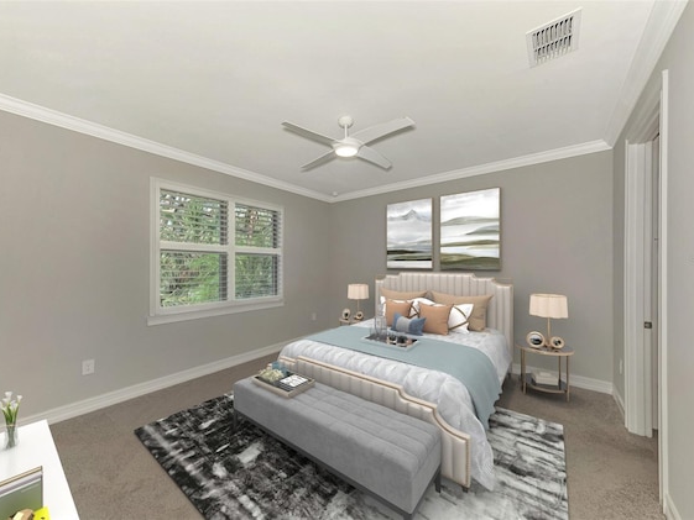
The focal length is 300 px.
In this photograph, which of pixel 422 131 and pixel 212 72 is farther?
pixel 422 131

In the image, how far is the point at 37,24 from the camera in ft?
5.14

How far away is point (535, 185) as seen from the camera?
11.7ft

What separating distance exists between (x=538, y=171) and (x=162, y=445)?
455 cm

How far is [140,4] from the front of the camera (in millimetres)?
1464

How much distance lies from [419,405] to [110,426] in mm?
2509

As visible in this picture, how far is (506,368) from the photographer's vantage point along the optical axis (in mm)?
3032

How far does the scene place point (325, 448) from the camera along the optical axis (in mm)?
1752

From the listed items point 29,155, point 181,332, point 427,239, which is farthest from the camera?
point 427,239

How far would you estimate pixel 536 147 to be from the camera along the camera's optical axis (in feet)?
10.9

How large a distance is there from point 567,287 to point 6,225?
528 centimetres

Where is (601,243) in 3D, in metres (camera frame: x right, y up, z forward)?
(2.66, 0.17, 3.21)

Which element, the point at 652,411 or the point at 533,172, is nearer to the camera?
the point at 652,411

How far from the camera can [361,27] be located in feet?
5.36

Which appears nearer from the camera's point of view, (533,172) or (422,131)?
(422,131)

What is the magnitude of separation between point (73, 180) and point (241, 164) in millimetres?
1688

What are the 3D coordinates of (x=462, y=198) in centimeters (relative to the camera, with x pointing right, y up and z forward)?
(151, 82, 401)

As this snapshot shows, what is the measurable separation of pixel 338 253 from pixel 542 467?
3921 millimetres

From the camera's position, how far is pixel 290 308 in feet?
15.5

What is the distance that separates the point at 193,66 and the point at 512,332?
397 cm

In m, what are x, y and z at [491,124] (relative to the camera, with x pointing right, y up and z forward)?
(1.31, 1.24, 2.76)

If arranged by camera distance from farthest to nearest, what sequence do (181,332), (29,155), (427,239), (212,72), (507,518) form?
1. (427,239)
2. (181,332)
3. (29,155)
4. (212,72)
5. (507,518)

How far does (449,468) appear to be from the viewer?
1.79 m
